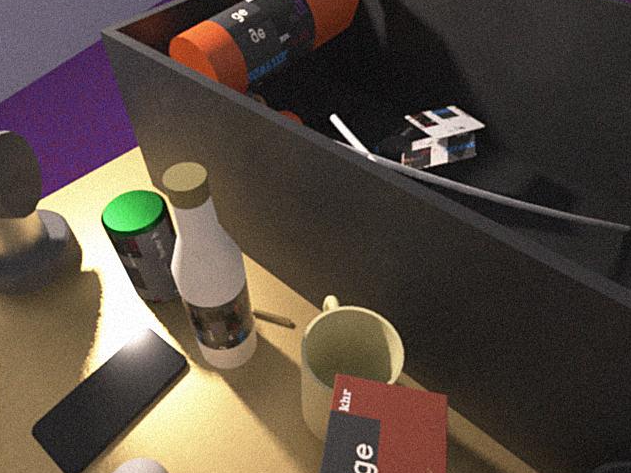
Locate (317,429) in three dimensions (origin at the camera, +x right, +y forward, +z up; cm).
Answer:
(0.1, 39.6, -17.2)

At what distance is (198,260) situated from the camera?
1.111 feet

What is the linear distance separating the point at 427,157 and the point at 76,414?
1.566 feet

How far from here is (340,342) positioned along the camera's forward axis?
41.3 cm

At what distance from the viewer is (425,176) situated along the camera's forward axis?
450mm

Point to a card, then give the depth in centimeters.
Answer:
(444,122), 56.2 centimeters

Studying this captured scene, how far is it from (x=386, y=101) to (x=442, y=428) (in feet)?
2.04

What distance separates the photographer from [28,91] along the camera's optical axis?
2.36 m

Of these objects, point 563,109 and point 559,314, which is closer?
point 559,314

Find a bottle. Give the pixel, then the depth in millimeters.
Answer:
(209, 271), 345 millimeters

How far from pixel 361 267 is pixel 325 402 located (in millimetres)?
120

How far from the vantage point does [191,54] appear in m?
0.48

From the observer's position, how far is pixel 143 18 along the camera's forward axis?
0.50 m

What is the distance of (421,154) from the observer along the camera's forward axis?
575 mm

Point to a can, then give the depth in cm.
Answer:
[143, 242], 42.7 cm

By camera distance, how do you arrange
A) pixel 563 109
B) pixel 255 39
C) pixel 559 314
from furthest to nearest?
pixel 563 109
pixel 255 39
pixel 559 314

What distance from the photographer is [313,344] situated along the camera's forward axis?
387mm

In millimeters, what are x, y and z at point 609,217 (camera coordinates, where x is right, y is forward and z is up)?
(372, 605, 23)

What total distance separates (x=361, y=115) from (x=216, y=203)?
33.8cm
